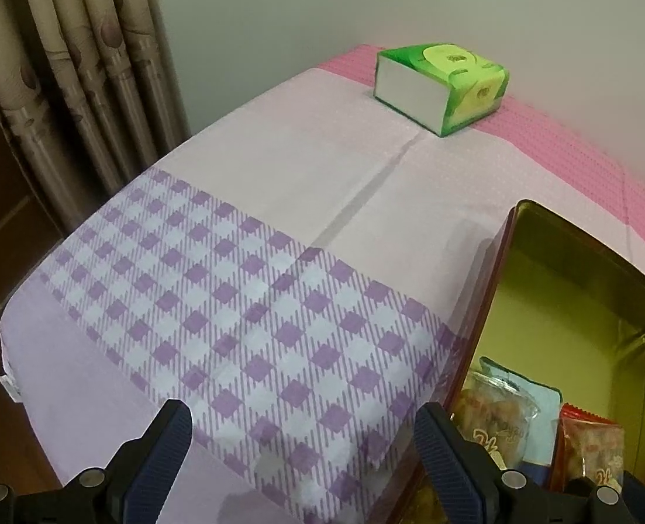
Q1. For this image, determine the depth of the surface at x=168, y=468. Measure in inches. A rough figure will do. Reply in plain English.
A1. Its depth is about 3in.

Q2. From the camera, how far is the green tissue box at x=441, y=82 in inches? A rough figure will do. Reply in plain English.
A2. About 12in.

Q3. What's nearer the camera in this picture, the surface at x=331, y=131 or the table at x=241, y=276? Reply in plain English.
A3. the table at x=241, y=276

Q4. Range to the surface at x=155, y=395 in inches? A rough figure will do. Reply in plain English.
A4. About 7in from the camera.

